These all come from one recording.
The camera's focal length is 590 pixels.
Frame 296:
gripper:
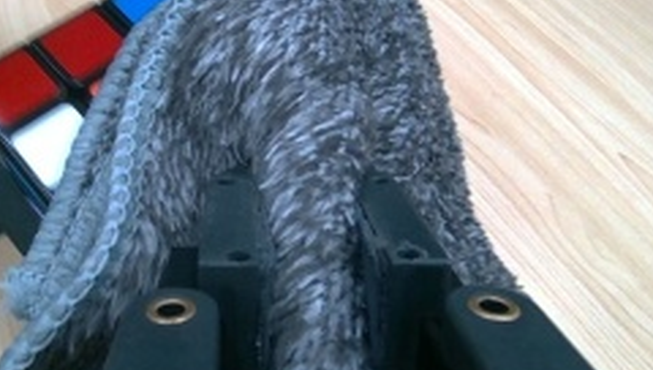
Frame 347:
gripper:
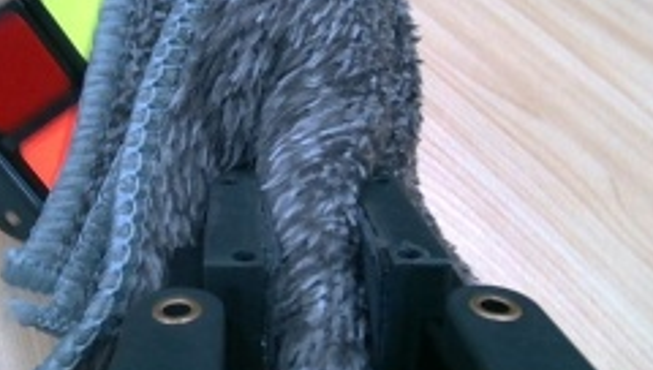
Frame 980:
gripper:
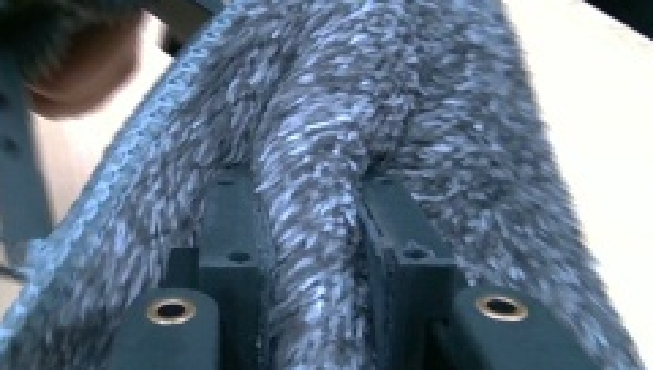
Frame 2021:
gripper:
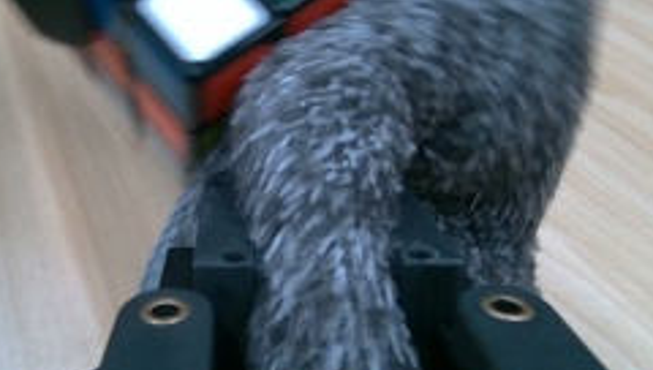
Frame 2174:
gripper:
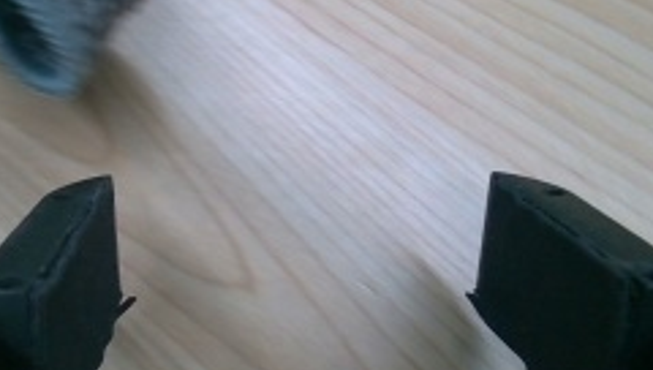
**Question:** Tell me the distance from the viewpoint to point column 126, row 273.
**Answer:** 11.3 centimetres

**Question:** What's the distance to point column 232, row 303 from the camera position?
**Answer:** 11.4 centimetres

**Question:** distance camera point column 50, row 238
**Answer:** 7.1 centimetres

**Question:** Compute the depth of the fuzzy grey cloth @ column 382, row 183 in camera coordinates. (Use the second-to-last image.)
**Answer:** 8.1 centimetres

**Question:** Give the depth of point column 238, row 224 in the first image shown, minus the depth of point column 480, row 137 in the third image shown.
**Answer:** -3.1 centimetres

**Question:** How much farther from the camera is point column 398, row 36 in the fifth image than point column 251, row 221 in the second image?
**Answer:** 6.2 centimetres

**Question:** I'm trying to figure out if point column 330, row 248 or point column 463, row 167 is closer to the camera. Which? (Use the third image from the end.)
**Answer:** point column 330, row 248

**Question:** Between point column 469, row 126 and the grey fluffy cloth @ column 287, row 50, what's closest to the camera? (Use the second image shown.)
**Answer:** the grey fluffy cloth @ column 287, row 50

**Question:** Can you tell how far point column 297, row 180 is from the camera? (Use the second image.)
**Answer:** 9.3 centimetres

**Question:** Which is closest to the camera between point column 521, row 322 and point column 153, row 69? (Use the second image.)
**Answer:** point column 521, row 322

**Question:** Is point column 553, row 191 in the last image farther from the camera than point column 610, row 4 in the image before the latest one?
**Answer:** nope

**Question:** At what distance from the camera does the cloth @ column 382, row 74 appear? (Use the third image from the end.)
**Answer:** 10.2 centimetres

